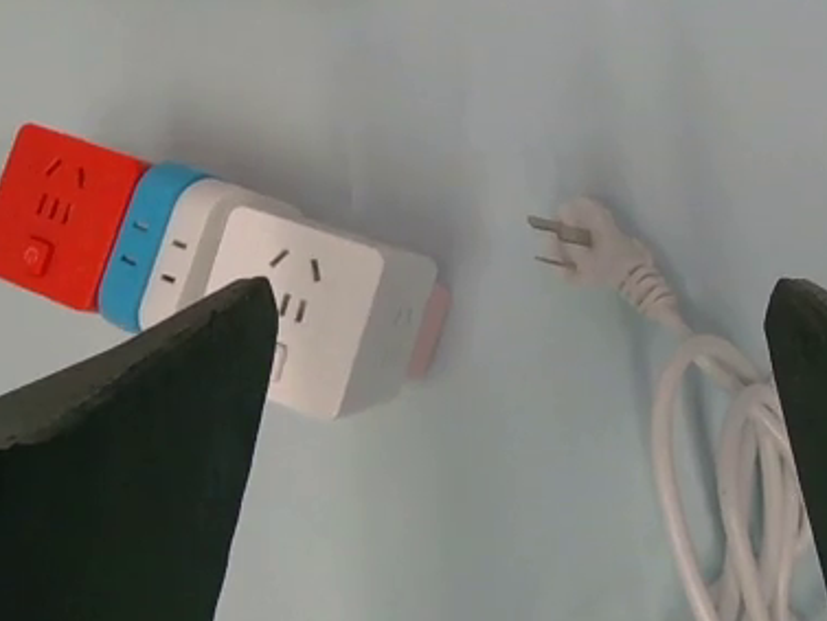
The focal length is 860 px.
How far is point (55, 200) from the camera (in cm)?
32.2
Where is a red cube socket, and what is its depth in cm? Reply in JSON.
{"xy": [64, 189], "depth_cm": 32.1}
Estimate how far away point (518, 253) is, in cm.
36.2
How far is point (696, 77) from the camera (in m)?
0.35
